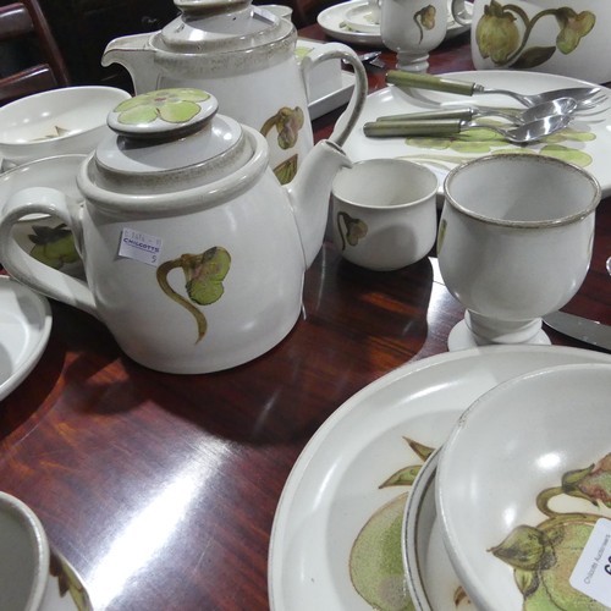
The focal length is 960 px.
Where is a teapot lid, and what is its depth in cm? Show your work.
Location: (169, 143)
Opposite edges: (95, 153), (242, 132)
Apparent span = sqrt((242 - 95)^2 + (153 - 132)^2) = 148 px
Actual span: about 8.5 cm
Distance = focal length * actual span / apparent span = 960 * 8.5 / 148 = 55.1 cm
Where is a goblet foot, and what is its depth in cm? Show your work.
Location: (494, 332)
Opposite edges: (450, 334), (545, 332)
Apparent span = sqrt((545 - 450)^2 + (334 - 332)^2) = 95 px
Actual span: about 5.9 cm
Distance = focal length * actual span / apparent span = 960 * 5.9 / 95 = 59.6 cm
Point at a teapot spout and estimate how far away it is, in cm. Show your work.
Location: (315, 194)
Opposite edges: (306, 268), (325, 141)
Apparent span = sqrt((325 - 306)^2 + (268 - 141)^2) = 128 px
Actual span: about 8.2 cm
Distance = focal length * actual span / apparent span = 960 * 8.2 / 128 = 61.5 cm
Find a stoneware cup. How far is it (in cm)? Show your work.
Location: (513, 245)
Opposite edges: (486, 342), (540, 157)
Apparent span = sqrt((540 - 486)^2 + (342 - 157)^2) = 193 px
Actual span: about 11.1 cm
Distance = focal length * actual span / apparent span = 960 * 11.1 / 193 = 55.2 cm
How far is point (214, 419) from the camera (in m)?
0.59
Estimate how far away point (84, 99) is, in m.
0.84
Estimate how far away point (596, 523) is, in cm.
50.1
